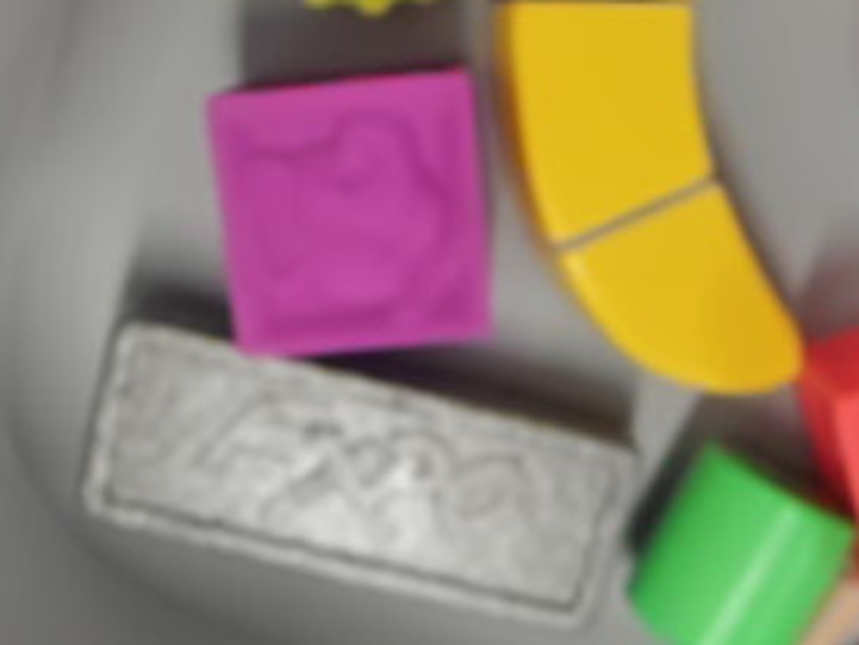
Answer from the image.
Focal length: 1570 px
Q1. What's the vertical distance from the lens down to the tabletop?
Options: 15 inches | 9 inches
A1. 15 inches

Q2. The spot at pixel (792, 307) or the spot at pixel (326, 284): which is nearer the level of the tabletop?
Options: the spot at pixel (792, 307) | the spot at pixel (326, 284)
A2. the spot at pixel (792, 307)

